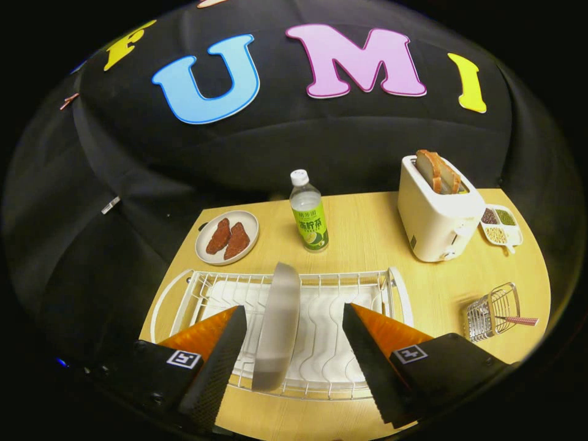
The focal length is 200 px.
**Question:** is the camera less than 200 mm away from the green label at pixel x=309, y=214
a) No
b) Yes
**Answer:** a) No

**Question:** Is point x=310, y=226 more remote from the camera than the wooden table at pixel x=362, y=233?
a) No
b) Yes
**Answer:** a) No

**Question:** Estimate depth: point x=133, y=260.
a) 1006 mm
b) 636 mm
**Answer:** b) 636 mm

